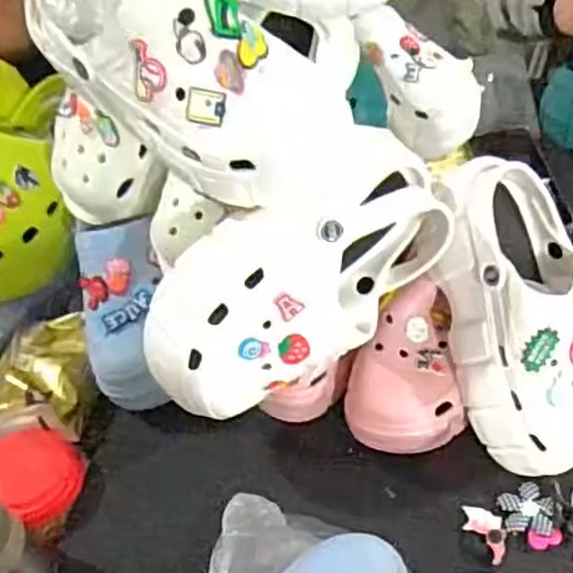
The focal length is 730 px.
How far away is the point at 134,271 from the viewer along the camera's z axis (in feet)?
2.251

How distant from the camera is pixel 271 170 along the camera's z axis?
1.666ft

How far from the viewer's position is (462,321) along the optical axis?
0.586 meters

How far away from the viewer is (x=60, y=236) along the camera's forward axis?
764 millimetres

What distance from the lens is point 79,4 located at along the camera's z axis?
52.4 cm

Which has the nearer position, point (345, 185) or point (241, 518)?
point (345, 185)

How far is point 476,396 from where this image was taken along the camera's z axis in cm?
57.7

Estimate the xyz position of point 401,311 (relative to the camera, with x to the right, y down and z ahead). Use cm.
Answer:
(10.0, 2.2, 62.7)

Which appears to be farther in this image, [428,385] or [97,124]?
[97,124]

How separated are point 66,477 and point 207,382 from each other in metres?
0.185

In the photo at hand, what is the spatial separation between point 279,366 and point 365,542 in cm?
15.0

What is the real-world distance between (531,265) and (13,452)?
469 mm

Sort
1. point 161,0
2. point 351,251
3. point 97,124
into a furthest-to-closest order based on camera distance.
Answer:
1. point 97,124
2. point 351,251
3. point 161,0

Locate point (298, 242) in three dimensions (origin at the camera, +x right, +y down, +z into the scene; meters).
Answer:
(0.010, -0.030, 0.537)

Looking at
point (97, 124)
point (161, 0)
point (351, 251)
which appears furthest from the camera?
point (97, 124)

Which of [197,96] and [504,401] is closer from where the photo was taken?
[197,96]

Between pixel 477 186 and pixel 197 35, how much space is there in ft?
0.745

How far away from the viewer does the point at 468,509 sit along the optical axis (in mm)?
584

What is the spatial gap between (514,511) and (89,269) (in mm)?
431

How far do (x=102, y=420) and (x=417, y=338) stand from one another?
0.297 metres

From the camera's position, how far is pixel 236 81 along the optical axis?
1.629 ft

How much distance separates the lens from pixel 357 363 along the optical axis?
0.615 metres

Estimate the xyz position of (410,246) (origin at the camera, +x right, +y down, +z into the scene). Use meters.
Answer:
(0.101, -0.032, 0.598)
